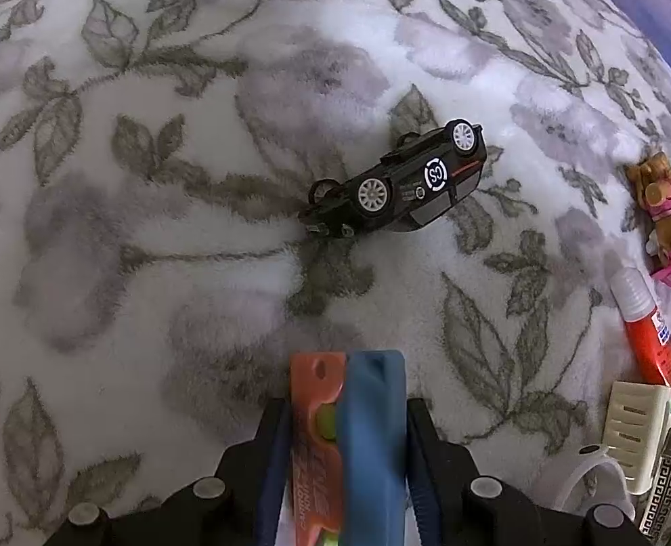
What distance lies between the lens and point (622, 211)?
0.193 m

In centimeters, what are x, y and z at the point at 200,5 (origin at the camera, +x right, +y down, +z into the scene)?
(-6.2, -12.5, 15.7)

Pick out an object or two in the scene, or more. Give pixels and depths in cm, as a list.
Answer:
- floral blanket (73, 178): 13.0 cm
- black toy car (398, 181): 12.5 cm

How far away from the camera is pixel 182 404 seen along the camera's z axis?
4.88 inches

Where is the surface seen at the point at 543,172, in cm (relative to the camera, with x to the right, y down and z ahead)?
(10.1, -5.1, 18.2)

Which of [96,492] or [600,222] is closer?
[96,492]

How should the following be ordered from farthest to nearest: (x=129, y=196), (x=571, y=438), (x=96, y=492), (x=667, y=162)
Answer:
(x=667, y=162) → (x=571, y=438) → (x=129, y=196) → (x=96, y=492)

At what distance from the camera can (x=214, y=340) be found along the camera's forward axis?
0.131 m

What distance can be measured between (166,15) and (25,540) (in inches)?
8.86

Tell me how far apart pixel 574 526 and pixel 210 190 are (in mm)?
147

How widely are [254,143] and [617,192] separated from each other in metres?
0.196

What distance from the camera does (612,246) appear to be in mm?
185

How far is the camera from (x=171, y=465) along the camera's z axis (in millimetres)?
118

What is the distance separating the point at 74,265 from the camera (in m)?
0.125

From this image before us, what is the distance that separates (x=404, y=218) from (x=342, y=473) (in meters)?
0.079

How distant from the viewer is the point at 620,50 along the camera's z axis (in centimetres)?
24.1

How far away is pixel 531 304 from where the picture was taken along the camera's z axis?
0.535 feet

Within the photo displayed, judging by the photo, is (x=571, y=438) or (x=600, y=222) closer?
(x=571, y=438)
